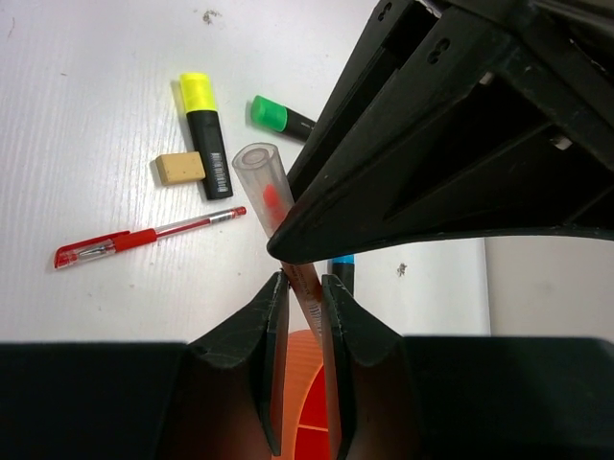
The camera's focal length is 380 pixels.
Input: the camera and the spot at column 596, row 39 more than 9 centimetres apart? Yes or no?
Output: no
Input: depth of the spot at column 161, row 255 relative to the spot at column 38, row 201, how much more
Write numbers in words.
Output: five centimetres
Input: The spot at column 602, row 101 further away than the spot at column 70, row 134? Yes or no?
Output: no
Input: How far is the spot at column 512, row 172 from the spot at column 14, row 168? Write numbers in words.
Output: twenty-seven centimetres
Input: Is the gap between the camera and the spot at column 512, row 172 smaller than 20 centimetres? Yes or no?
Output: yes
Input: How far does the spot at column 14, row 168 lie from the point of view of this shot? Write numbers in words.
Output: twenty-three centimetres
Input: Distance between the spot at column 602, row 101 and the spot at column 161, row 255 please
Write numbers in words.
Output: twenty-seven centimetres
